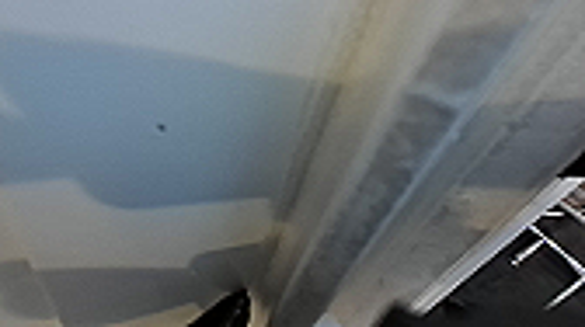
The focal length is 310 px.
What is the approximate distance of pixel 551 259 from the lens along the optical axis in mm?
1627

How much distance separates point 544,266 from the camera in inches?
62.17

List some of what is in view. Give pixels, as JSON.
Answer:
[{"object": "white door panel", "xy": [158, 113]}]

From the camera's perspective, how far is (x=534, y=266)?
1567 mm
